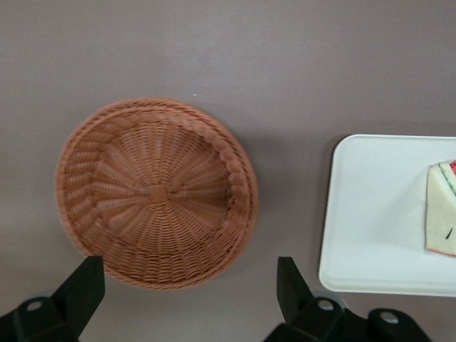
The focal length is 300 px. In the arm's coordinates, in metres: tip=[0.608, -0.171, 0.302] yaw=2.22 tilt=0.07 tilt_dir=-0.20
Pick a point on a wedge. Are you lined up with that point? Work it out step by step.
Wedge: pixel (441, 219)
Going straight down, the gripper lands at: (216, 160)
Error right in the image ≈ 0.333 m
Error up in the image ≈ -0.088 m
Image right, in the arm's axes = (cos(yaw), sin(yaw)) = (cos(2.22), sin(2.22)) = (-0.605, 0.797)
Image up, in the arm's axes = (-sin(yaw), cos(yaw)) = (-0.797, -0.605)
Move = error right × image right + error up × image up = 0.333 × (-0.605, 0.797) + (-0.088) × (-0.797, -0.605) = (-0.131, 0.319) m
New position = tip + move = (0.608, -0.171) + (-0.131, 0.319) = (0.477, 0.148) m
Distance to move = √((-0.131)² + 0.319²) = 0.345 m
Lined up (within 0.02 m)? 0.345 ≥ 0.02, so no
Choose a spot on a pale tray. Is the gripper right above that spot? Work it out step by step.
Pale tray: pixel (372, 208)
Going straight down, the gripper lands at: (216, 160)
Error right in the image ≈ 0.246 m
Error up in the image ≈ -0.083 m
Image right, in the arm's axes = (cos(yaw), sin(yaw)) = (cos(2.22), sin(2.22)) = (-0.605, 0.797)
Image up, in the arm's axes = (-sin(yaw), cos(yaw)) = (-0.797, -0.605)
Move = error right × image right + error up × image up = 0.246 × (-0.605, 0.797) + (-0.083) × (-0.797, -0.605) = (-0.083, 0.246) m
New position = tip + move = (0.608, -0.171) + (-0.083, 0.246) = (0.525, 0.075) m
Distance to move = √((-0.083)² + 0.246²) = 0.260 m
Lined up (within 0.02 m)? 0.260 ≥ 0.02, so no
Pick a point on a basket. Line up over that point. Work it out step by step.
Basket: pixel (156, 192)
Going straight down, the gripper lands at: (216, 160)
Error right in the image ≈ -0.092 m
Error up in the image ≈ -0.050 m
Image right, in the arm's axes = (cos(yaw), sin(yaw)) = (cos(2.22), sin(2.22)) = (-0.605, 0.797)
Image up, in the arm's axes = (-sin(yaw), cos(yaw)) = (-0.797, -0.605)
Move = error right × image right + error up × image up = -0.092 × (-0.605, 0.797) + (-0.050) × (-0.797, -0.605) = (0.096, -0.043) m
New position = tip + move = (0.608, -0.171) + (0.096, -0.043) = (0.704, -0.214) m
Distance to move = √(0.096² + (-0.043)²) = 0.105 m
Lined up before moving (within 0.02 m)? 0.105 ≥ 0.02, so no
